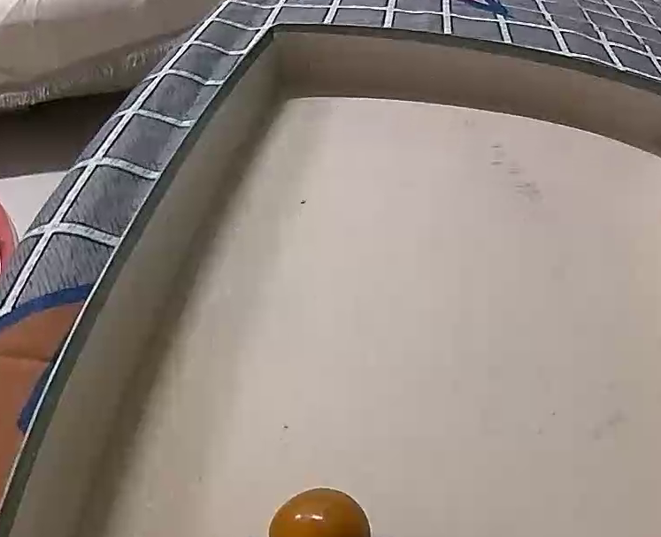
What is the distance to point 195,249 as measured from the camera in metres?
0.18

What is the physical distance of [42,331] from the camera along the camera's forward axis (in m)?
0.17

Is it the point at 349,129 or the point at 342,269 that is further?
the point at 349,129

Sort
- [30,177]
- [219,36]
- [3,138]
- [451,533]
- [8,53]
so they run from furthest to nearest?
[3,138] → [30,177] → [8,53] → [219,36] → [451,533]

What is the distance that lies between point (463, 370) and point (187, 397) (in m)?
0.08

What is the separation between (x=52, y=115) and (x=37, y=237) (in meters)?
1.39

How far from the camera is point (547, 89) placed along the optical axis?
250 millimetres

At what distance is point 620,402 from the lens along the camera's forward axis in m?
0.15

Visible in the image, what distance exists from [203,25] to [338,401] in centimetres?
29.2

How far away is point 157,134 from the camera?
250mm

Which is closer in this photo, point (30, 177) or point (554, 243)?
point (554, 243)

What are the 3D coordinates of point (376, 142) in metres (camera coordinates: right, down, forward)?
(0.020, -0.056, 0.235)

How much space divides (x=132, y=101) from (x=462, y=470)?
239 mm

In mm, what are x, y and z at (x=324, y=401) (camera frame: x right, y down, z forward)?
(-2, 37, 148)

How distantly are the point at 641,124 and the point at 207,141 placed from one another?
0.21 m

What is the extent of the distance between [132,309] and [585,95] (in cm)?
23.1

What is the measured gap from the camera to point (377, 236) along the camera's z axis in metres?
0.19

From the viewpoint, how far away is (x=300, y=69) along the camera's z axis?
26.6 cm

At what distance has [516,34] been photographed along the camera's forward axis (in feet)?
1.12

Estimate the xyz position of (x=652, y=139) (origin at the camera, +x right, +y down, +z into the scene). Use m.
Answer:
(0.164, -0.078, 0.246)

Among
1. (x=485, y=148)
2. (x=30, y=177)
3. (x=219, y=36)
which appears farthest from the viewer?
(x=30, y=177)

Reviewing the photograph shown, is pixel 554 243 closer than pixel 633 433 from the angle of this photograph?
No

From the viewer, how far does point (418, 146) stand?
9.16 inches
